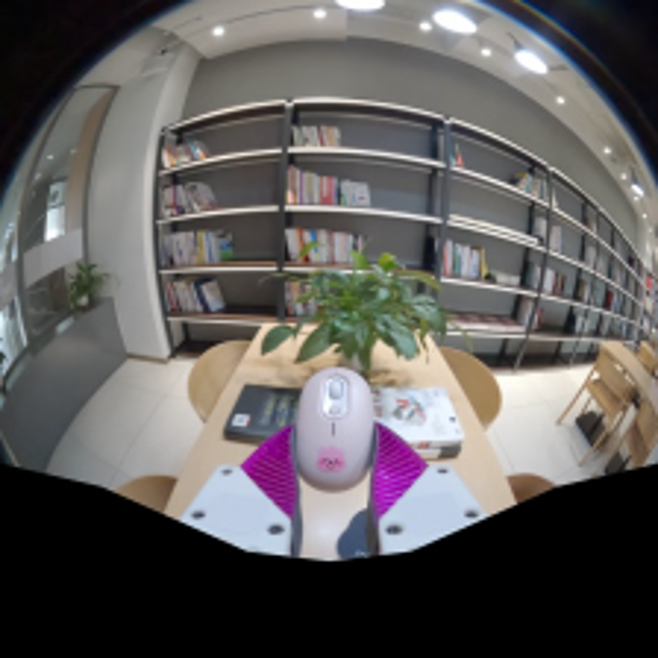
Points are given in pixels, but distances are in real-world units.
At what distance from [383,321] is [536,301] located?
212.4 centimetres

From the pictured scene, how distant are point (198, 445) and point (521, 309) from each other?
267.4cm

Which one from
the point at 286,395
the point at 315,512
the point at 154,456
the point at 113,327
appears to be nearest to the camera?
the point at 315,512

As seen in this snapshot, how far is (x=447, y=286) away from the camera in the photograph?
6.788 feet

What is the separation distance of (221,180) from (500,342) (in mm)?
3095

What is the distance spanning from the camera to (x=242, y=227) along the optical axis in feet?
6.29

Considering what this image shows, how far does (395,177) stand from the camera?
169.9 cm

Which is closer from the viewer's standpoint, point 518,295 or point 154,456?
point 154,456

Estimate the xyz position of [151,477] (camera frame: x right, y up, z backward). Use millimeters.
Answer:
(-401, -335, -389)

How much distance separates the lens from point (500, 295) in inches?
81.66

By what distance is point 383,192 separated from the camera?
5.756 ft

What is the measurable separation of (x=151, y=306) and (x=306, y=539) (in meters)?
2.18

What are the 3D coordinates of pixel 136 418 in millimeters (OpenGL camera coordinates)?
(-1421, -665, -1390)

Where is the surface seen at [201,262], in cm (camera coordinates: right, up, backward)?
(-103.8, 52.9, -185.0)

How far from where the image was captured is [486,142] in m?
1.42

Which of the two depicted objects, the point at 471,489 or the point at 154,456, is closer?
the point at 471,489

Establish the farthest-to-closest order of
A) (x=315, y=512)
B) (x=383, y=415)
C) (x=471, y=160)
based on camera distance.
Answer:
(x=471, y=160)
(x=383, y=415)
(x=315, y=512)

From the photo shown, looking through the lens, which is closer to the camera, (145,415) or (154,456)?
(154,456)

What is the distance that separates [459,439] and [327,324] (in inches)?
15.62

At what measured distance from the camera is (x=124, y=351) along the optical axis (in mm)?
2002

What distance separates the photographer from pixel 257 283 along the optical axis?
2114mm

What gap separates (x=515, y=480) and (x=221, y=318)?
2065 mm

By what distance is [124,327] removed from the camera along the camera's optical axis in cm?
191.4
